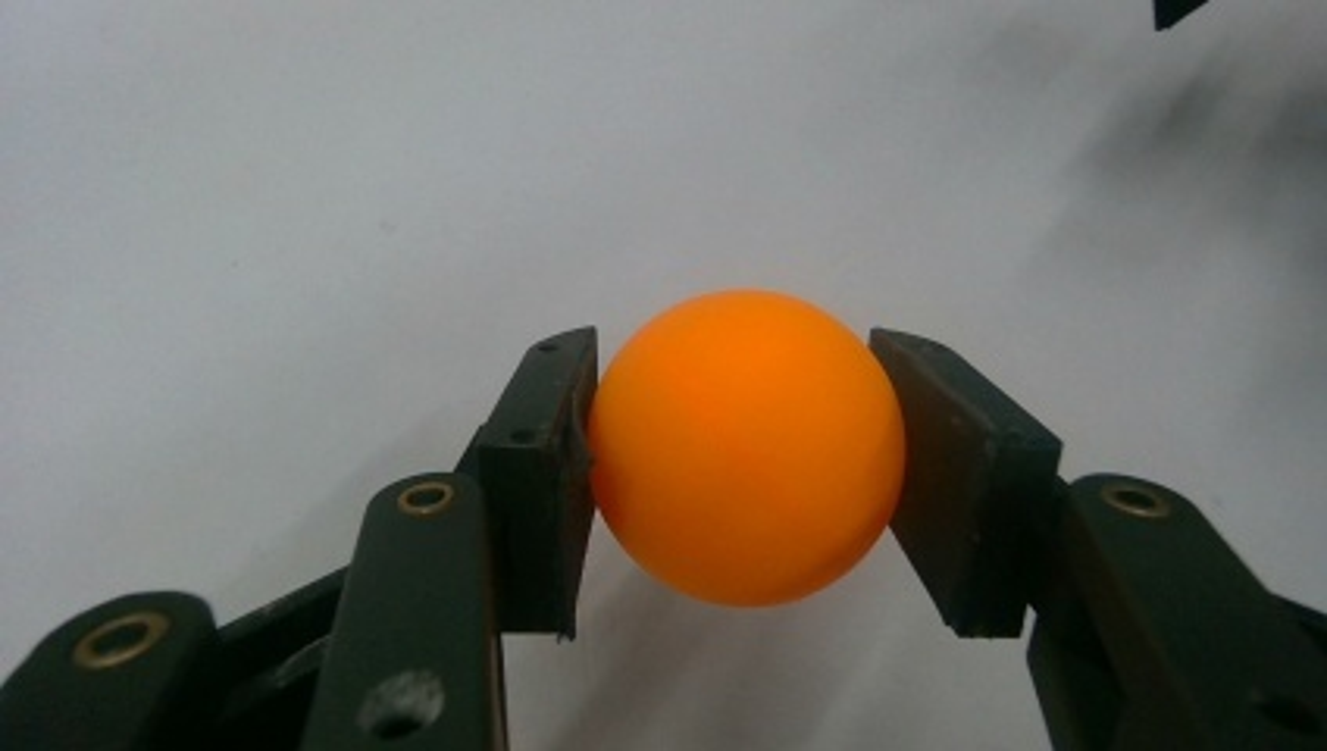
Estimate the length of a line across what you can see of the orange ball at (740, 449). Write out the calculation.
True size ≈ 4.0 cm
Edges: (593, 449), (902, 449)
Size in pixels = 902 − 593 = 309 px
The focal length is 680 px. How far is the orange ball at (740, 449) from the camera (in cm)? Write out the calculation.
Distance from the camera = focal length × true size / size in pixels = 680 × 4.0 / 309 = 8.8 cm
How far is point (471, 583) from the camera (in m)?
0.06
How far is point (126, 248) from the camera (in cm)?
15.9
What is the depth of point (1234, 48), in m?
0.26
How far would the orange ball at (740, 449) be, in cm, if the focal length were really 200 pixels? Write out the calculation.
Distance from the camera = focal length × true size / size in pixels = 200 × 4.0 / 309 = 2.6 cm
